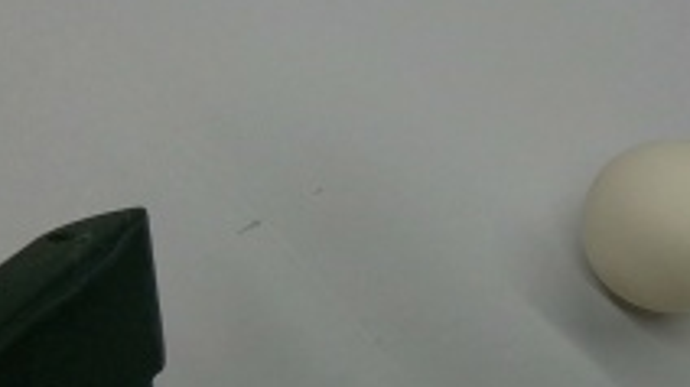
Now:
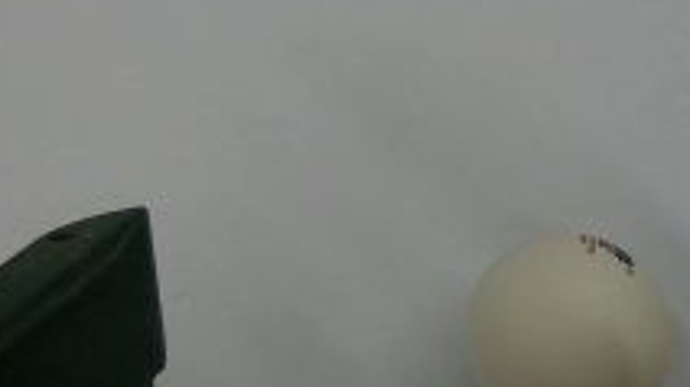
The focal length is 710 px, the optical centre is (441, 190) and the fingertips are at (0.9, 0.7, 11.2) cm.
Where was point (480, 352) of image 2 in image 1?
[597, 229]
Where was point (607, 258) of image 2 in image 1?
out of view
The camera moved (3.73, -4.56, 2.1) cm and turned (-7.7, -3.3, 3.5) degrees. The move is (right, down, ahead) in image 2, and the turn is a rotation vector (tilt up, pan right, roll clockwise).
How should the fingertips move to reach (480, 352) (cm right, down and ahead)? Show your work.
In image 1: (597, 229)
Lens distortion: small
With the camera's turn undone = (597, 229) rotated by (7.7, 3.3, -3.5) degrees = (640, 122)
Shift in y = 122 − 352 = -230 px
Pixels from centre = 122 − 190 = -68 px
Depth = (focal length × move down − pixels from centre × move ahead) ÷ shift = (710 × (-4.56) − (-68) × 2.1) ÷ (-230) = (-3237.6 − (-142.8)) ÷ (-230) = -3094.8 ÷ (-230) = 13.5 cm
Right of the camera = (x − centre x) × depth ÷ focal length = (480 − 441) × 13.5 ÷ 710 = 0.7 cm
Down from the camera = (y − centre y) × depth ÷ focal length = (352 − 190) × 13.5 ÷ 710 = 3.1 cm
Offset = (right, down, depth) − fingertips = (0.7, 3.1, 13.5) − (0.9, 0.7, 11.2) = (-0.2, 2.4, 2.3) cm
Between the fingers? no
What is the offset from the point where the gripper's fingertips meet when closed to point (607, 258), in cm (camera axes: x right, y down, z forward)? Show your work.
In image 1: out of view, so can't triangulate
Depth by eye ≈ 13.1 cm
Right of the camera = (x − centre x) × depth ÷ focal length = (607 − 441) × 13.1 ÷ 710 = 3.1 cm
Down from the camera = (y − centre y) × depth ÷ focal length = (258 − 190) × 13.1 ÷ 710 = 1.3 cm
Offset = (right, down, depth) − fingertips = (3.1, 1.3, 13.1) − (0.9, 0.7, 11.2) = (2.2, 0.6, 1.9) cm
Between the fingers? no
